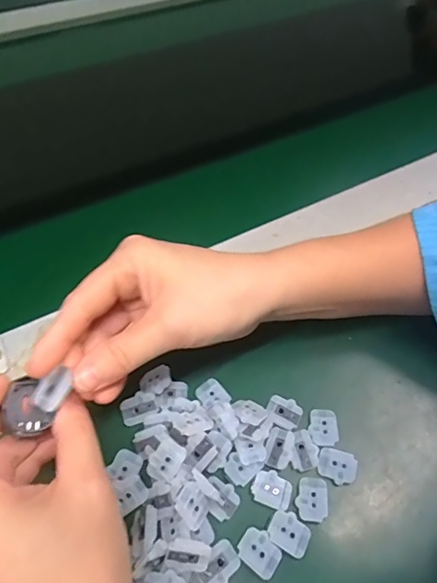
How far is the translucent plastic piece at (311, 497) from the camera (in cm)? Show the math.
Edge pixels: (312, 477), (312, 523)
True size ≈ 2.6 cm
Size in pixels = 523 - 477 = 46 px
Focal length ≈ 440 px
Depth = focal length * true size / size in pixels = 440 * 2.6 / 46 = 24.9 cm
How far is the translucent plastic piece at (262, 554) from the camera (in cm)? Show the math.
Edge pixels: (242, 536), (277, 568)
True size ≈ 2.5 cm
Size in pixels = sqrt((277 - 242)^2 + (568 - 536)^2) = 47 px
Depth = focal length * true size / size in pixels = 440 * 2.5 / 47 = 23.4 cm
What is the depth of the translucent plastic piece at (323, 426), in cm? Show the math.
Edge pixels: (322, 409), (322, 447)
True size ≈ 2.3 cm
Size in pixels = 447 - 409 = 38 px
Depth = focal length * true size / size in pixels = 440 * 2.3 / 38 = 26.6 cm
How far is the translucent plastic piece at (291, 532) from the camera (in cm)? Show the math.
Edge pixels: (271, 518), (307, 547)
True size ≈ 2.5 cm
Size in pixels = sqrt((307 - 271)^2 + (547 - 518)^2) = 46 px
Depth = focal length * true size / size in pixels = 440 * 2.5 / 46 = 23.9 cm
